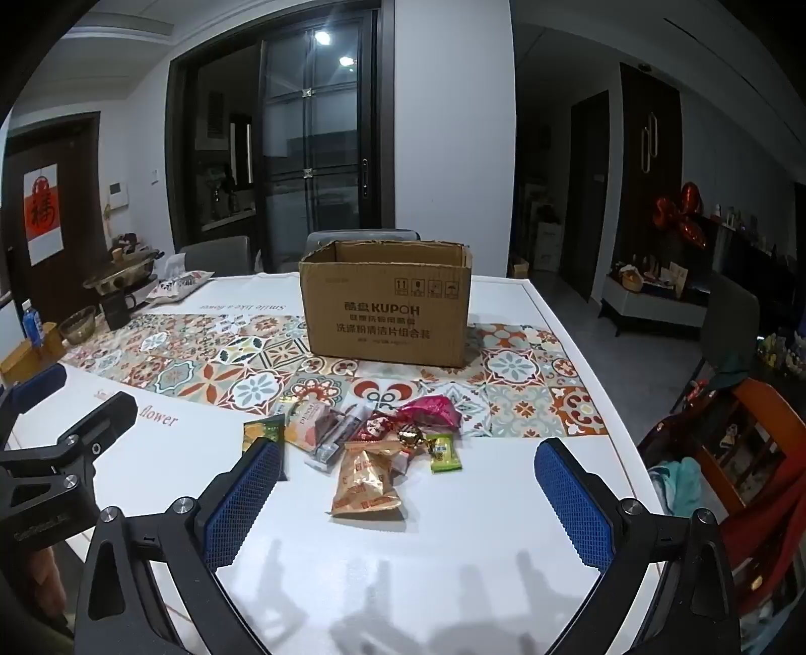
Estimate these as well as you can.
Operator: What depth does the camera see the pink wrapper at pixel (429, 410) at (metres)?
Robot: 0.325m
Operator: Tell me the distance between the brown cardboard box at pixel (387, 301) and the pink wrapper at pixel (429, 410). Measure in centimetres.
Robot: 15.9cm
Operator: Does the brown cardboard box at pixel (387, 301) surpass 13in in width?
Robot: no
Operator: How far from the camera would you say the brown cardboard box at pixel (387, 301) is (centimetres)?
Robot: 40.6cm
